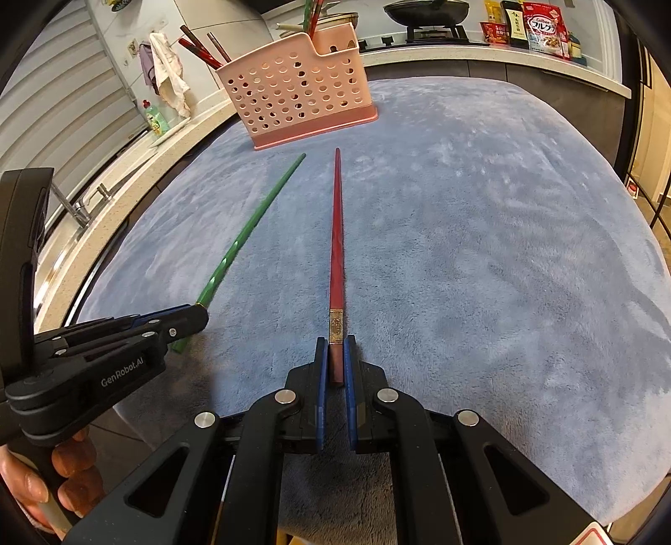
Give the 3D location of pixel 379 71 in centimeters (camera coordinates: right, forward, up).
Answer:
(12.2, 56.1, 60.9)

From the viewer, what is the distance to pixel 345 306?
0.143 meters

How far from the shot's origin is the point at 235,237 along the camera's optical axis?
0.699ft

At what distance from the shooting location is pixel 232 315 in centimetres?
16.2

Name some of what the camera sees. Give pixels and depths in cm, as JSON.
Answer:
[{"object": "red chopstick", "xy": [336, 247], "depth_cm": 16.5}]

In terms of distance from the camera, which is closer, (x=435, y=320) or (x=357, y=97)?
(x=435, y=320)

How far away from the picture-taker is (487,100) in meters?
0.268

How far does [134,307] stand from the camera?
20.7cm

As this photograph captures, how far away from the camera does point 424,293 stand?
13.3 centimetres

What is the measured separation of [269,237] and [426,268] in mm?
121

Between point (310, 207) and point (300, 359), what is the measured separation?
0.126m

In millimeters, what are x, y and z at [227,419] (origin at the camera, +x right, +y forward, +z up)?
(-34, 66, -42)

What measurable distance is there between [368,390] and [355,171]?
195 mm

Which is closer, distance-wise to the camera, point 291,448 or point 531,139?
point 291,448

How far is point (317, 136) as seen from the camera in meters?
0.303

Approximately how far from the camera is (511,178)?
0.163 m

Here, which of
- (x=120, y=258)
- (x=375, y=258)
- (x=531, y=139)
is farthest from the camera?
(x=120, y=258)

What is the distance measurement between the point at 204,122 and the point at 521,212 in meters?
0.700
